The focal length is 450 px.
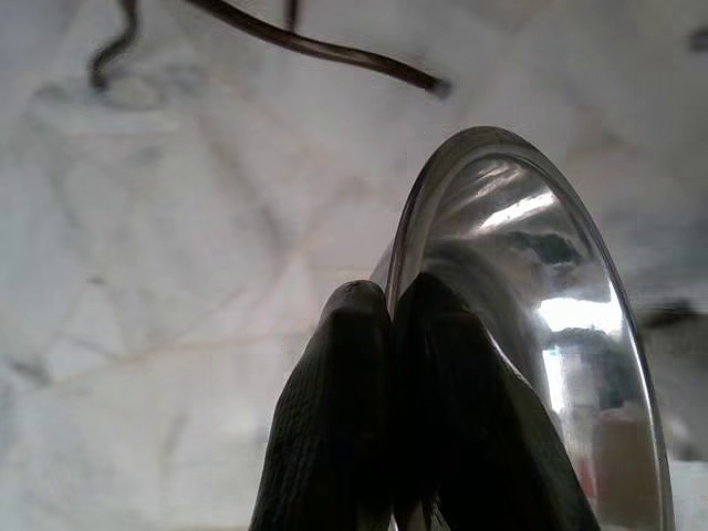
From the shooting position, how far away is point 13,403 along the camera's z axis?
0.912 meters

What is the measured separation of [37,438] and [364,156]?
0.858 meters

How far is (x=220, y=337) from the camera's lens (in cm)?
79.8

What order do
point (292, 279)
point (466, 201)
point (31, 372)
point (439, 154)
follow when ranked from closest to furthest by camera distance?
point (439, 154)
point (466, 201)
point (292, 279)
point (31, 372)

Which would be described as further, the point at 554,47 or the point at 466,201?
the point at 554,47

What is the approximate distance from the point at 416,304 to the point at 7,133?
1.144 metres

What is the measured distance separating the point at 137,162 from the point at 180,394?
0.440 metres

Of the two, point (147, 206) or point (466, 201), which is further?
point (147, 206)

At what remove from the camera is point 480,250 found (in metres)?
0.167

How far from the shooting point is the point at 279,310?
0.776 metres

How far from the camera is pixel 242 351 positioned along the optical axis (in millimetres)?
788

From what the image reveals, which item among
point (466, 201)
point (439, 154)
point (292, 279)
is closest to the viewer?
point (439, 154)

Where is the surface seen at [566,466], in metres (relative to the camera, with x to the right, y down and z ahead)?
(0.029, 0.028, 0.062)

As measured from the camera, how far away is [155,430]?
826 mm

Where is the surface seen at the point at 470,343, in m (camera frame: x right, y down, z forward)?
(0.017, 0.012, 0.068)

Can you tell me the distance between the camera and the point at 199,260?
31.86 inches

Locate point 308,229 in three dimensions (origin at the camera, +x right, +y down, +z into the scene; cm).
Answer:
(-8.7, -6.4, 77.4)

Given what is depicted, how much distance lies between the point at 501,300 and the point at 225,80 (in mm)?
773

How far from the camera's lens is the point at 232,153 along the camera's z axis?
80.1 centimetres

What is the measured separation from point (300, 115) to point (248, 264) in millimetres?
278

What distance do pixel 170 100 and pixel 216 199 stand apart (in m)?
0.208

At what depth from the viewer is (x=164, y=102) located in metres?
0.823

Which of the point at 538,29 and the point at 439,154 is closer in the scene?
the point at 439,154
